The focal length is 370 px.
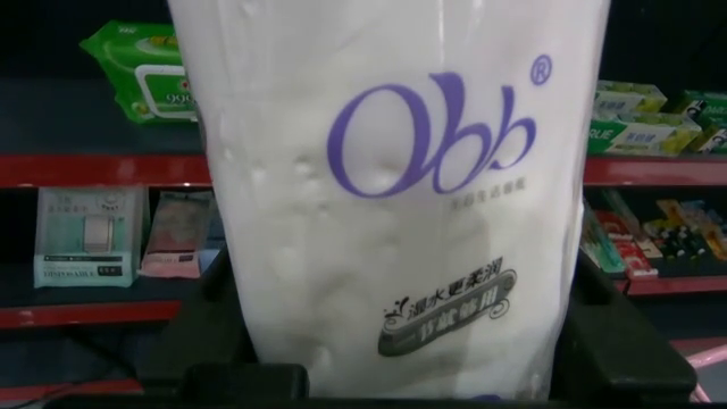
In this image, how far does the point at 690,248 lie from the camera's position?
942mm

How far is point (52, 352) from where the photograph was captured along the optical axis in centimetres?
102.6

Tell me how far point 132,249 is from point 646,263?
1173mm

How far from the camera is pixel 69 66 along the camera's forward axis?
0.52m

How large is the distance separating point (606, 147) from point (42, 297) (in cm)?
102.7

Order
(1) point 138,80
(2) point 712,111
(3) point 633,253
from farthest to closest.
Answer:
(3) point 633,253, (2) point 712,111, (1) point 138,80

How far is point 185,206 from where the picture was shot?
85.1 cm

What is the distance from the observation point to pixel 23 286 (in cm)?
74.9

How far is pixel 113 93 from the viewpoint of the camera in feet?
1.60

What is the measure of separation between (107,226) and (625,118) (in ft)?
2.99

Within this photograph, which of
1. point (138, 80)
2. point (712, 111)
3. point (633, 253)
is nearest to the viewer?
point (138, 80)

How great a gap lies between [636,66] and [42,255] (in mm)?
1235

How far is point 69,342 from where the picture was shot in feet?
3.40

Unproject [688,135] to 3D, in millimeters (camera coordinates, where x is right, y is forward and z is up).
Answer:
(444, 496, 98)

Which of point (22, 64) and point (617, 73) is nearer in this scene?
point (22, 64)

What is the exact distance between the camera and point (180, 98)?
42.2cm

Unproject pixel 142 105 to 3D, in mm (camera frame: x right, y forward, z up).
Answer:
(-256, 437, 122)

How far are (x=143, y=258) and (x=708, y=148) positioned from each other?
101.1 centimetres

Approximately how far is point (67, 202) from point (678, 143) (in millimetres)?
1045

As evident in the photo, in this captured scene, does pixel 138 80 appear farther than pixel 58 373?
No

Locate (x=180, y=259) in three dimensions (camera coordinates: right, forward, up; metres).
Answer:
(-0.381, 0.788, -0.109)

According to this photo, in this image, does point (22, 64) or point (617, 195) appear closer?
point (22, 64)

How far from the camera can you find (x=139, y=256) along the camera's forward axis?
0.79m
